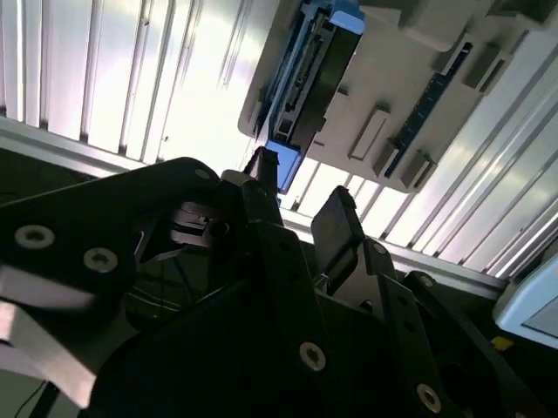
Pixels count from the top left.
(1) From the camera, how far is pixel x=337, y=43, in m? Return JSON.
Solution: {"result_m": 0.169}
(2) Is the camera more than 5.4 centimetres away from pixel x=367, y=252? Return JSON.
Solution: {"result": true}
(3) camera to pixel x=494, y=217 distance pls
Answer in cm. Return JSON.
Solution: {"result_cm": 41.4}
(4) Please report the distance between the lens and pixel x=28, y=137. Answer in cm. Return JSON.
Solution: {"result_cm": 35.6}
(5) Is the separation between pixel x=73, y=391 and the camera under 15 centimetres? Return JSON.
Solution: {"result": true}
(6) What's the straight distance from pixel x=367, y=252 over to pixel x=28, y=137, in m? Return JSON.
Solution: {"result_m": 0.385}
